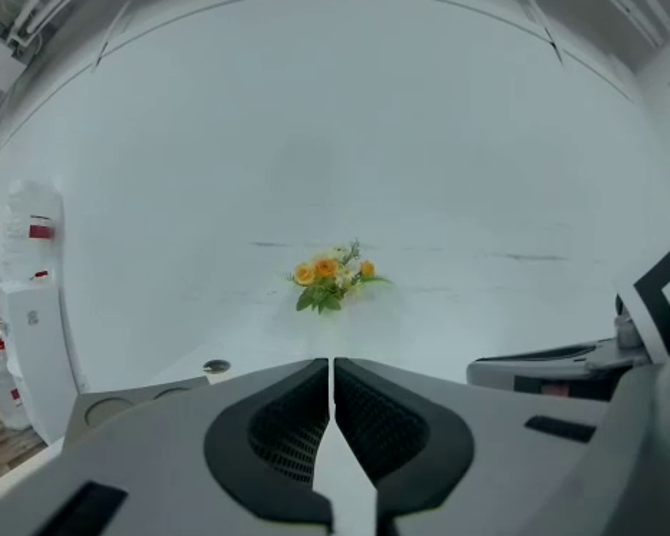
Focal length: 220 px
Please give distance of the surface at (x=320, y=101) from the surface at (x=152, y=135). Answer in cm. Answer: 59.6 cm.
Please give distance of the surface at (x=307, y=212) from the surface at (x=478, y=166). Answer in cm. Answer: 50.2 cm.
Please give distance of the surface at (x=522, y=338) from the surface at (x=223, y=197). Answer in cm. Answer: 99.5 cm.
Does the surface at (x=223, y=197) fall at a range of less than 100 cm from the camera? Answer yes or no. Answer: Yes.
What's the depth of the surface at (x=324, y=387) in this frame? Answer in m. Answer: 0.102 m.
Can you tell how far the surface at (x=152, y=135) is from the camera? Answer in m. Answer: 0.537 m.
